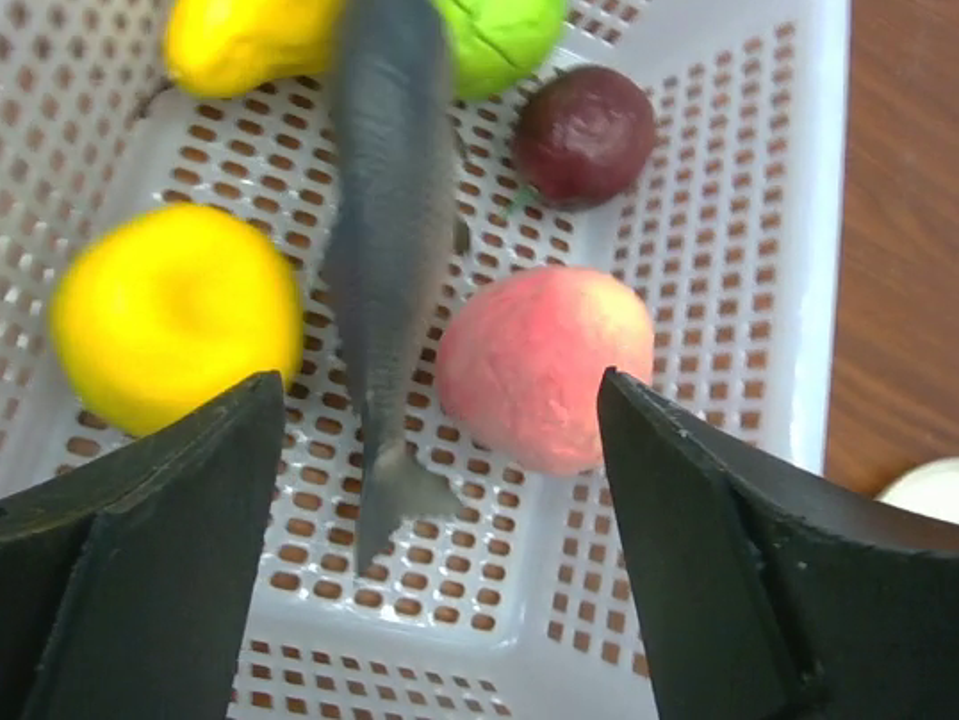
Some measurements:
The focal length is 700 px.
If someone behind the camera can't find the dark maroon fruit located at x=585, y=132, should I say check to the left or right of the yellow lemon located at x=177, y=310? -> right
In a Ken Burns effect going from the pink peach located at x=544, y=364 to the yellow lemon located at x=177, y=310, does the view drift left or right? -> left
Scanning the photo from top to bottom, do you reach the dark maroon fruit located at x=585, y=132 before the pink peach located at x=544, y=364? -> yes
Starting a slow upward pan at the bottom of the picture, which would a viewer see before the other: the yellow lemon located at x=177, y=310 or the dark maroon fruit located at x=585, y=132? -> the yellow lemon
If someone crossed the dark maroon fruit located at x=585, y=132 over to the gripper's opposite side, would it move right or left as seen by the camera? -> left
